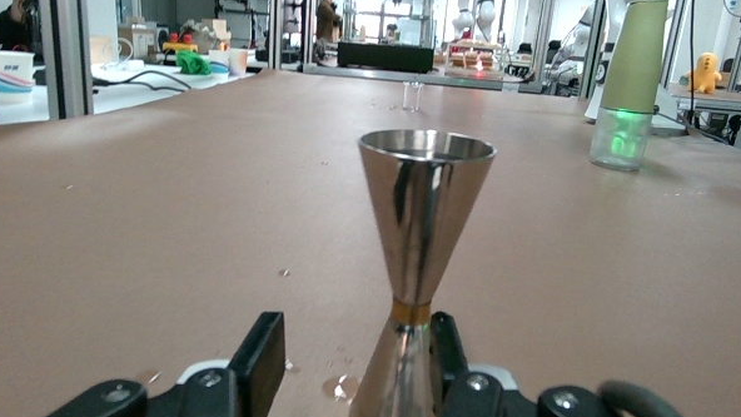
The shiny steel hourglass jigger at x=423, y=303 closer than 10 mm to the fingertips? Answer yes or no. No
